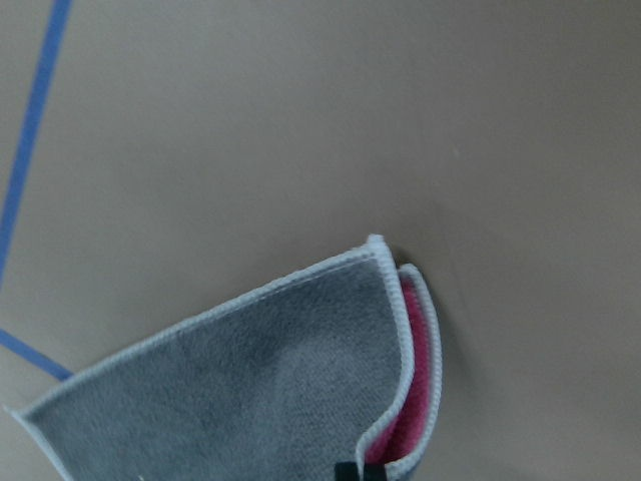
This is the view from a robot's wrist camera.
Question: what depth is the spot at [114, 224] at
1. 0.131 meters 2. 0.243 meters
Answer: 2

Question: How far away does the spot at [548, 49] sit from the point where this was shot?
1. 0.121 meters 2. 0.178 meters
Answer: 2

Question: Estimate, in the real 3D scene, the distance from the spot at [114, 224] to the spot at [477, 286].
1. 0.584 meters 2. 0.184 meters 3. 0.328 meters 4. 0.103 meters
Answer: 2

